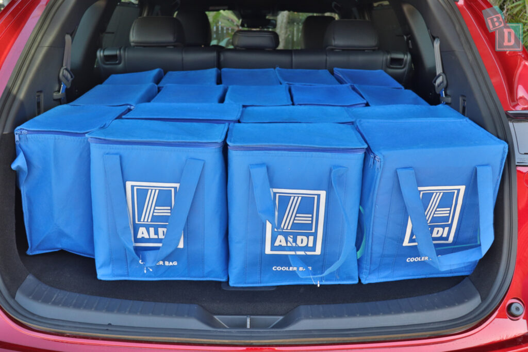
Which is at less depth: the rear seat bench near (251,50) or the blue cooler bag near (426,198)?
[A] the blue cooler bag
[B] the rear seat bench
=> A
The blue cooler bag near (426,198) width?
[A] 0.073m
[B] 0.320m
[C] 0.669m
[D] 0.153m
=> B
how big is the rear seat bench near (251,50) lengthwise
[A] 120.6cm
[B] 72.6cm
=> A
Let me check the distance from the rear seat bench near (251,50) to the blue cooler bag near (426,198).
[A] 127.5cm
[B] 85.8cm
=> A
